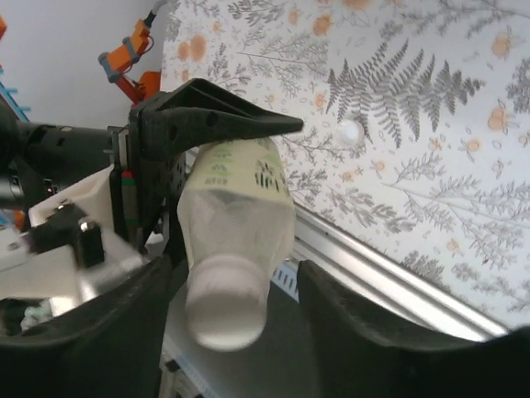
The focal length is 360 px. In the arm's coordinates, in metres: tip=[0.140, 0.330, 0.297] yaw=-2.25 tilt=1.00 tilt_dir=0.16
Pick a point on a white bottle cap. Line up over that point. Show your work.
White bottle cap: pixel (222, 312)
Going straight down, the gripper lands at: (233, 264)
Error right in the image ≈ 0.018 m, after correcting for the viewing angle (in raw pixels, the point is left of the landing spot)
Error up in the image ≈ -0.007 m
Image right, in the arm's axes = (cos(yaw), sin(yaw)) = (cos(-2.25), sin(-2.25)) = (-0.628, -0.778)
Image up, in the arm's axes = (-sin(yaw), cos(yaw)) = (0.778, -0.628)
Move = error right × image right + error up × image up = 0.018 × (-0.628, -0.778) + (-0.007) × (0.778, -0.628) = (-0.017, -0.010) m
Goal = tip + move = (0.140, 0.330) + (-0.017, -0.010) = (0.123, 0.320) m
Distance to move = √((-0.017)² + (-0.010)²) = 0.01972 m
Already lined up (within 0.02 m)? 0.01972 < 0.02, so yes
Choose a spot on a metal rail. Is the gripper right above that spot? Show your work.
Metal rail: pixel (383, 266)
Going straight down, the gripper lands at: (233, 264)
Error right in the image ≈ -0.074 m, after correcting for the viewing angle (in raw pixels, the point is right of the landing spot)
Error up in the image ≈ -0.103 m
Image right, in the arm's axes = (cos(yaw), sin(yaw)) = (cos(-2.25), sin(-2.25)) = (-0.628, -0.778)
Image up, in the arm's axes = (-sin(yaw), cos(yaw)) = (0.778, -0.628)
Move = error right × image right + error up × image up = -0.074 × (-0.628, -0.778) + (-0.103) × (0.778, -0.628) = (-0.034, 0.122) m
Goal = tip + move = (0.140, 0.330) + (-0.034, 0.122) = (0.106, 0.452) m
Distance to move = √((-0.034)² + 0.122²) = 0.127 m
Lined up (within 0.02 m)? 0.127 ≥ 0.02, so no
